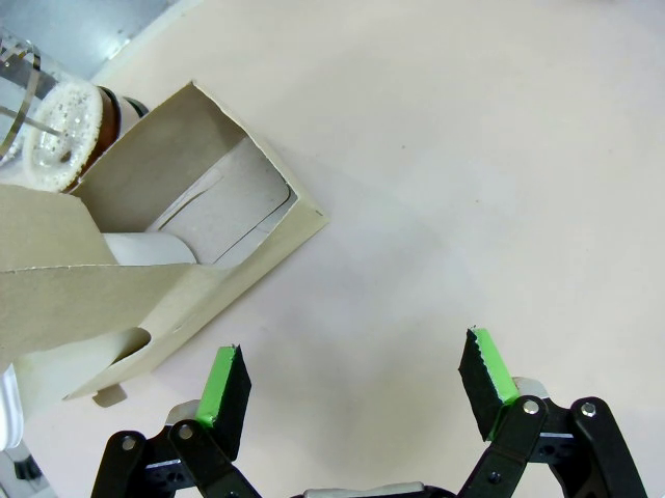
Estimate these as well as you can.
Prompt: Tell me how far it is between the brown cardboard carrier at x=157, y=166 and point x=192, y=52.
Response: 0.127 m

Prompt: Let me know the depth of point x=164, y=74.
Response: 0.265 m

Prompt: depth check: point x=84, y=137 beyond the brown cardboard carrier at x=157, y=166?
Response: No

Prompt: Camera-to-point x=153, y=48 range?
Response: 0.270 m

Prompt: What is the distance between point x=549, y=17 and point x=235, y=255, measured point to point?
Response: 0.308 m

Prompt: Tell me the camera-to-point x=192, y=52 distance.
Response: 0.263 m

